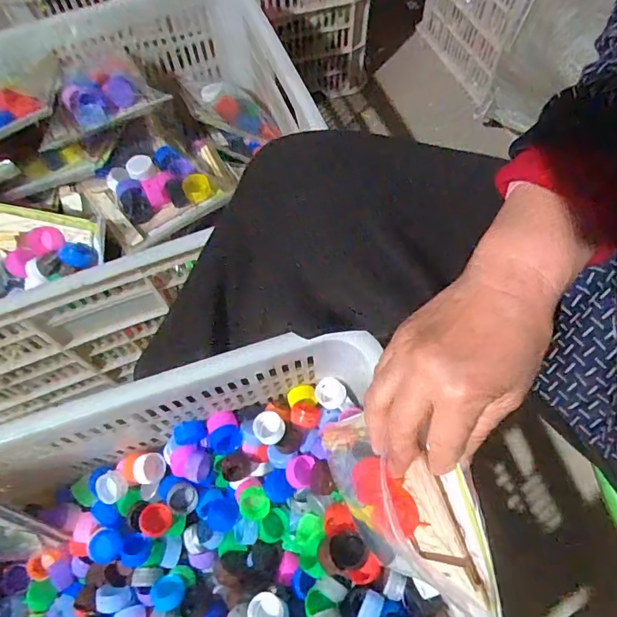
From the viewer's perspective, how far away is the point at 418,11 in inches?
39.50

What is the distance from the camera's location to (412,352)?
275 millimetres

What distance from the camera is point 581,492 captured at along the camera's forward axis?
633mm

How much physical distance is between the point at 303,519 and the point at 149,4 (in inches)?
27.76

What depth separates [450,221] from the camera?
40.7cm

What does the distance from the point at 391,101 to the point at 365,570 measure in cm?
84.5

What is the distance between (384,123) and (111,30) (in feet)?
1.710

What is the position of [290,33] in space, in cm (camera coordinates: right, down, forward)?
(-3.1, -47.4, 82.4)

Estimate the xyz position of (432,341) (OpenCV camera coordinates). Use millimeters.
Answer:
(70, 18, 268)

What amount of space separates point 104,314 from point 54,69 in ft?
1.185

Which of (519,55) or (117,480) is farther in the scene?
(519,55)

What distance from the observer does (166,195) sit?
1.905 feet

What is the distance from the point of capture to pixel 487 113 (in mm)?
823

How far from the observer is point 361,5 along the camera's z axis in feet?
2.679

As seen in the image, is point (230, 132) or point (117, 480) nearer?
point (117, 480)

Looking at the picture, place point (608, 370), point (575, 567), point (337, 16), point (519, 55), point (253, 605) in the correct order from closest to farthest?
point (608, 370) → point (253, 605) → point (575, 567) → point (519, 55) → point (337, 16)

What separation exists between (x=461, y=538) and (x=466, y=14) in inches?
36.17

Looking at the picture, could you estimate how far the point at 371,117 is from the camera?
3.163 feet

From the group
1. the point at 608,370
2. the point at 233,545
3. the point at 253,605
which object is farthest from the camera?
the point at 233,545

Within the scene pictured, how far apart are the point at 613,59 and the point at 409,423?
261mm

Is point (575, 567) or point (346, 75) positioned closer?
point (575, 567)

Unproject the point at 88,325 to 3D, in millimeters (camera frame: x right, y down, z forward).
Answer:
(-250, 19, 544)

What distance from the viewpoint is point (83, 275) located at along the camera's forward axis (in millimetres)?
465
